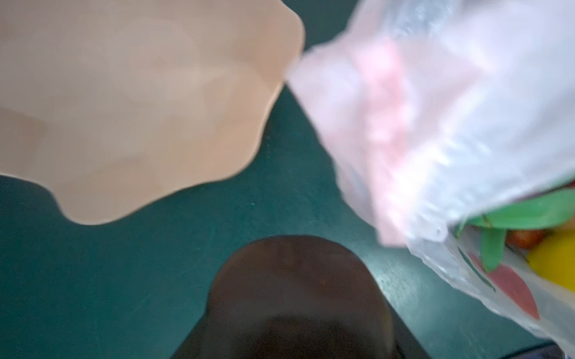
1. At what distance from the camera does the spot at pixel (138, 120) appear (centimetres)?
19.6
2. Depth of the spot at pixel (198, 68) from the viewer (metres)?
0.204
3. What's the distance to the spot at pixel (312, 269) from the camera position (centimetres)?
6.6
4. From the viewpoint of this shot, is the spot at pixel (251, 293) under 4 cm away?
No
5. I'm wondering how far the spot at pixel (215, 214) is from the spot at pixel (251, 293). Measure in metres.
0.161
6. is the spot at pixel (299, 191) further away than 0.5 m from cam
No
